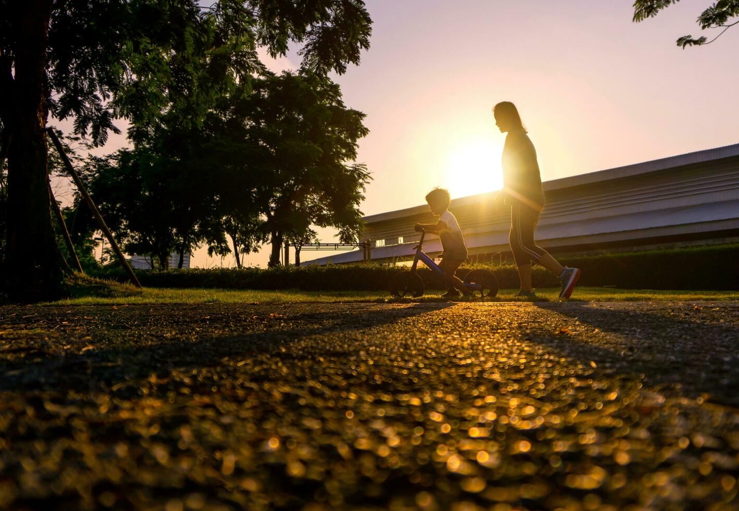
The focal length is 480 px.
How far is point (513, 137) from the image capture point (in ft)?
20.1

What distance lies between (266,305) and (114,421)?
4.69m

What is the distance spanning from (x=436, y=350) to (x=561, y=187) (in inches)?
996

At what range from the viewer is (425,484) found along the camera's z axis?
70 cm

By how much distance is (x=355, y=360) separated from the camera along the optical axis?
171 cm

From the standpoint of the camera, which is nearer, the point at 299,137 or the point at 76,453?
the point at 76,453

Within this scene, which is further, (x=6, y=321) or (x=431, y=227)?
(x=431, y=227)

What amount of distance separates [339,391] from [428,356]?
657 millimetres

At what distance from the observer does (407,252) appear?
33251 mm

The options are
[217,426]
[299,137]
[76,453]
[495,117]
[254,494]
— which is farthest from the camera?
[299,137]

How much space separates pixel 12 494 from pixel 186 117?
10253mm

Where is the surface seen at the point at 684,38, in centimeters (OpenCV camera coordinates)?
(682, -470, 1040)

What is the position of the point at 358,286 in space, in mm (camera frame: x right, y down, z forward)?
(-291, 812, 12726)

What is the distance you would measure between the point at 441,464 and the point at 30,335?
2.45 m

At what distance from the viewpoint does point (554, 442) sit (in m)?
0.88

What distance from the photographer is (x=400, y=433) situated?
92 centimetres

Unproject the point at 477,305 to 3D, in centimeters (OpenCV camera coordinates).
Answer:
(120, 55, 532)

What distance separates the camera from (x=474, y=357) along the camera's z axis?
1.84 m

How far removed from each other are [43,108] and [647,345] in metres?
8.30

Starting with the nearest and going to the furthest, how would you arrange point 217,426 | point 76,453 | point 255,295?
point 76,453 < point 217,426 < point 255,295

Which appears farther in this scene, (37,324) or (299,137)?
(299,137)

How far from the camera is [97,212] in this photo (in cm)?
749

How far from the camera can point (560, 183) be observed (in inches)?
983
